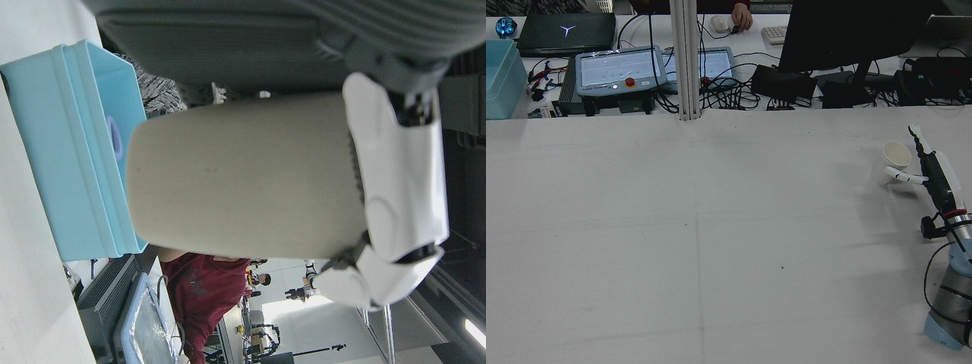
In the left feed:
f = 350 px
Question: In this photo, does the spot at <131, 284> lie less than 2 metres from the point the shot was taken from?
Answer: yes

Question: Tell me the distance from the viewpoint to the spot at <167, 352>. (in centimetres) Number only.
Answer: 90.7

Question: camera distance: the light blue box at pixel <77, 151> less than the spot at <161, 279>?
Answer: yes

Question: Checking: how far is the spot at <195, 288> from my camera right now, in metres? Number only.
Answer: 1.636

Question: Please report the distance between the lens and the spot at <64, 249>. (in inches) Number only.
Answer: 21.2

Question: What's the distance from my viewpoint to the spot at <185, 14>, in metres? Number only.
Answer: 0.087

